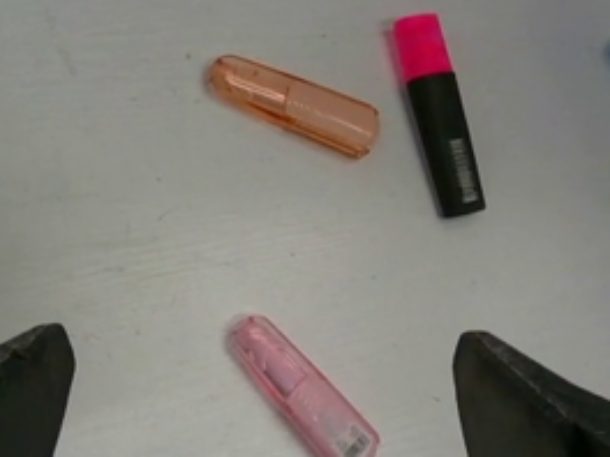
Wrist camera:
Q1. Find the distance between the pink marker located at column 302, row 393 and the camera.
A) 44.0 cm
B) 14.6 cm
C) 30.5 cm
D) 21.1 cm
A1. C

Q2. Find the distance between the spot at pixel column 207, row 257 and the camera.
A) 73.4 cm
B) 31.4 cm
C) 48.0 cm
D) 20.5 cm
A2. B

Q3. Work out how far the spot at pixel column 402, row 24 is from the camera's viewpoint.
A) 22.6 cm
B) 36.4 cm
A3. B

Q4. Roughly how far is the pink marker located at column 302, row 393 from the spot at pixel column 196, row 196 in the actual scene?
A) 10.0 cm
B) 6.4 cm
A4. A

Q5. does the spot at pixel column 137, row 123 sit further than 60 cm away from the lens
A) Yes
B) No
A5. B

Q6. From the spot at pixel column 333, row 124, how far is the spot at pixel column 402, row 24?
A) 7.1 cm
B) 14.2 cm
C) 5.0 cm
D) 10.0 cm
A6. A

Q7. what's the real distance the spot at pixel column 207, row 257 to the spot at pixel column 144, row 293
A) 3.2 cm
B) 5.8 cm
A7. A

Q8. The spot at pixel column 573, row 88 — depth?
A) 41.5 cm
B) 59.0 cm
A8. A

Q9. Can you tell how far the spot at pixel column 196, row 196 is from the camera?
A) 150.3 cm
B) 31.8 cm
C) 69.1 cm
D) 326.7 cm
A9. B

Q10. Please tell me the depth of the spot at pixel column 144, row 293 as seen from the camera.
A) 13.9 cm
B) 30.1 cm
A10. B

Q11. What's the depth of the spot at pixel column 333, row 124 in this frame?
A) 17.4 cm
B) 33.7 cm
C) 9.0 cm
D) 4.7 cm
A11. B

